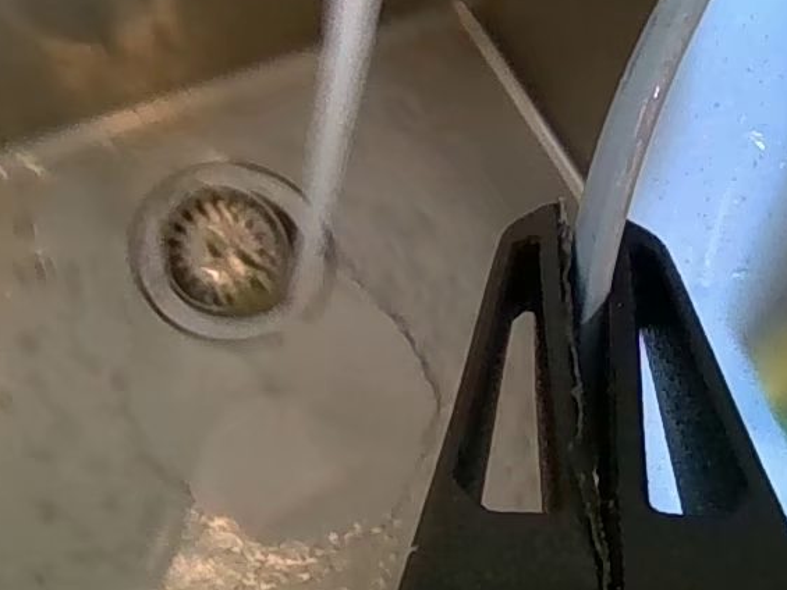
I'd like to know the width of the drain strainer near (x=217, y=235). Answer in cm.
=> Around 10.2 cm.
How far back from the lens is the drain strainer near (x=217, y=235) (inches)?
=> Around 22.6 in.
